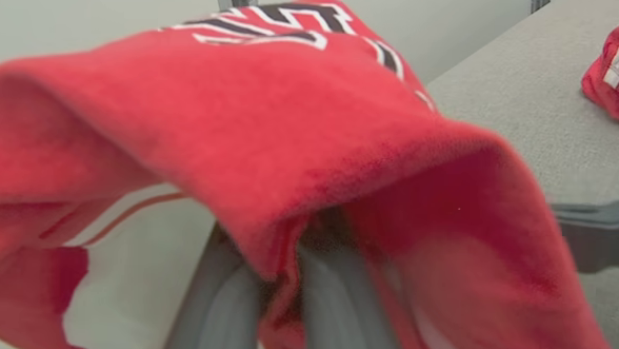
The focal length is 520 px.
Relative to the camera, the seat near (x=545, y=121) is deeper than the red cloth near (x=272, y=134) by 459 millimeters.
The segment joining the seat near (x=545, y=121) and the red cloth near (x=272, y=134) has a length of 524 millimeters.
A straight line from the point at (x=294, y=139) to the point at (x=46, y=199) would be 55 millimeters long.
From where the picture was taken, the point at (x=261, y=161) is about 73 millimeters away.
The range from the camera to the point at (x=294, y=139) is 75 millimeters.
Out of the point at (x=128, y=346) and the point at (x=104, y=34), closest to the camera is the point at (x=128, y=346).
